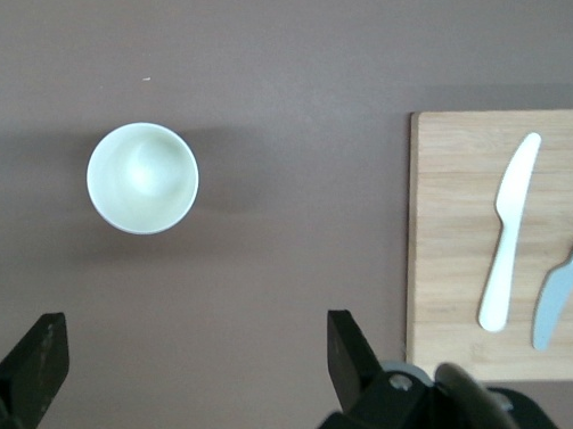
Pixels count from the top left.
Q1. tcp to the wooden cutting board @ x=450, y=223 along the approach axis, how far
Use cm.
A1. about 20.5 cm

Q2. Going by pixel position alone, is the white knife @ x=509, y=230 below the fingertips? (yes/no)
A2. no

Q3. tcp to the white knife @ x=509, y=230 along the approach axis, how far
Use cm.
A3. about 20.2 cm

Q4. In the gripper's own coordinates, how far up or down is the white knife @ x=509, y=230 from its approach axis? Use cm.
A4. down 2.6 cm

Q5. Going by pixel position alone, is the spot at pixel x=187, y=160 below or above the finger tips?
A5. above

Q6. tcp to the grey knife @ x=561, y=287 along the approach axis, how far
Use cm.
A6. about 20.0 cm

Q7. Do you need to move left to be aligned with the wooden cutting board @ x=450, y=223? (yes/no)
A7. no

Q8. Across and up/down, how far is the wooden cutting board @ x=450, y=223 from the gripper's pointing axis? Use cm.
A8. right 20.3 cm, then down 2.0 cm

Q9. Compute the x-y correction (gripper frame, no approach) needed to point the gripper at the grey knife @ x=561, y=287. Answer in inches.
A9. right 11.8 in, then down 3.0 in

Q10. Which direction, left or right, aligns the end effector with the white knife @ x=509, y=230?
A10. right

